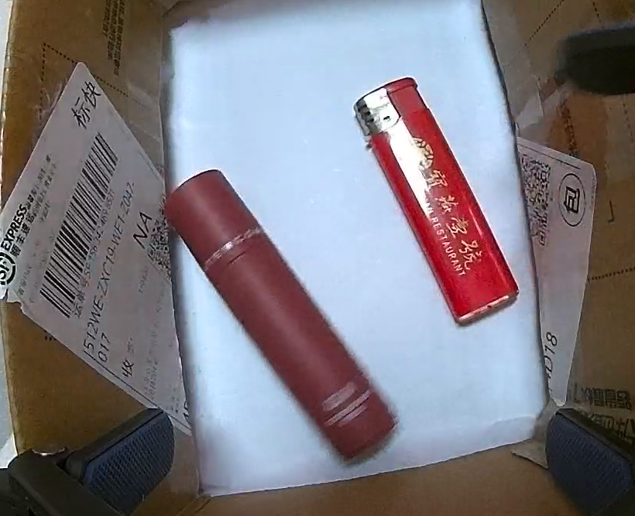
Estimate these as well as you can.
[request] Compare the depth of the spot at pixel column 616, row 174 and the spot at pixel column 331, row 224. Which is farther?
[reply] The spot at pixel column 331, row 224
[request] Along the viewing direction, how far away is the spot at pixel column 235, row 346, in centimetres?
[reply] 19.9 centimeters
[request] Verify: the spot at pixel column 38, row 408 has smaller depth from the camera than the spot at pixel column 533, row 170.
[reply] Yes
